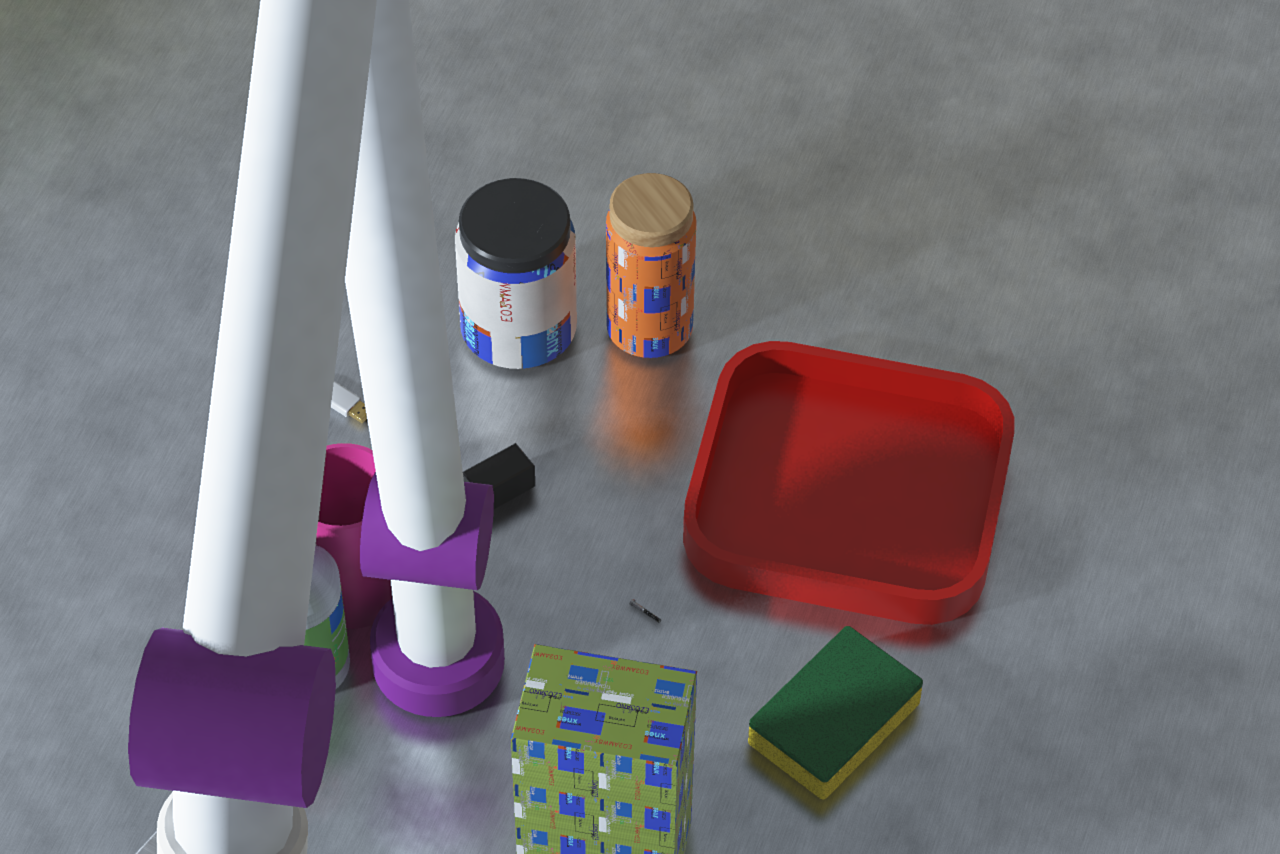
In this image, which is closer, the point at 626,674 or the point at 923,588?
the point at 626,674

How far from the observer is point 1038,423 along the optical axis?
214.3 cm

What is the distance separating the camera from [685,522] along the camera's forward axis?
2.056 metres

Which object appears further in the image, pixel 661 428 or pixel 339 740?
pixel 661 428

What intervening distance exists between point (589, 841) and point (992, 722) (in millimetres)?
296

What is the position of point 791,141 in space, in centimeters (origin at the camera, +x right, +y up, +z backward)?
(11.1, 21.0, -229.6)

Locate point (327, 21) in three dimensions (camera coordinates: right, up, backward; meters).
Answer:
(-0.133, 0.173, -1.332)

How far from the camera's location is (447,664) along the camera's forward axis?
1.981 meters

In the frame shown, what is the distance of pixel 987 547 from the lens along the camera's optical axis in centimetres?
204.6

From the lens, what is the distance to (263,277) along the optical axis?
1.299 meters

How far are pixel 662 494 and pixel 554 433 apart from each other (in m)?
0.089

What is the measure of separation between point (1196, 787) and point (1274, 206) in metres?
0.495

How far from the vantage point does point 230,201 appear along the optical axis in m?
2.258

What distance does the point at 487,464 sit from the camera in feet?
6.849

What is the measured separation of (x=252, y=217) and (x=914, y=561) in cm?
85.4

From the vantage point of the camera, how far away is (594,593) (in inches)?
81.01

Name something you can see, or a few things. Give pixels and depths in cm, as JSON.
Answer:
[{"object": "sponge", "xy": [835, 712], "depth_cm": 197.2}, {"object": "box", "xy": [603, 755], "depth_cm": 178.0}]

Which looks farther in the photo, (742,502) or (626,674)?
(742,502)
